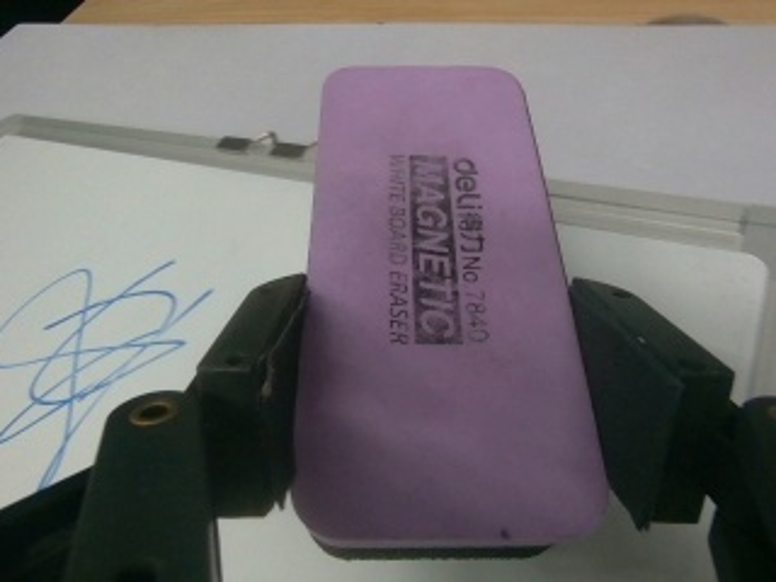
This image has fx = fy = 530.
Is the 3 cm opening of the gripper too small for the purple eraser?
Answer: yes
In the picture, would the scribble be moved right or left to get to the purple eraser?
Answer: right
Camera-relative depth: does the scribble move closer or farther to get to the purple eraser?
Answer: closer
